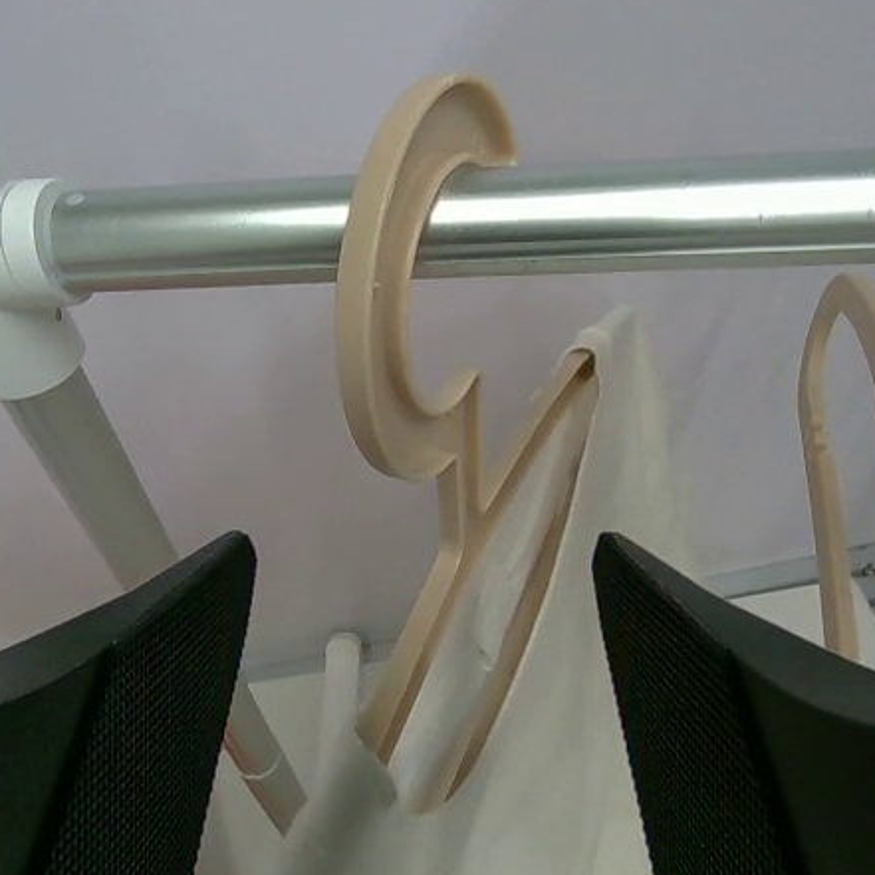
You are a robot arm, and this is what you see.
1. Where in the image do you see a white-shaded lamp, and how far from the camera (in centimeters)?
not in this picture
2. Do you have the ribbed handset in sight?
no
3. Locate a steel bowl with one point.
not visible
4. The metal rail seen at (580, 203) within 9 centimeters of the fingers' ends?
yes
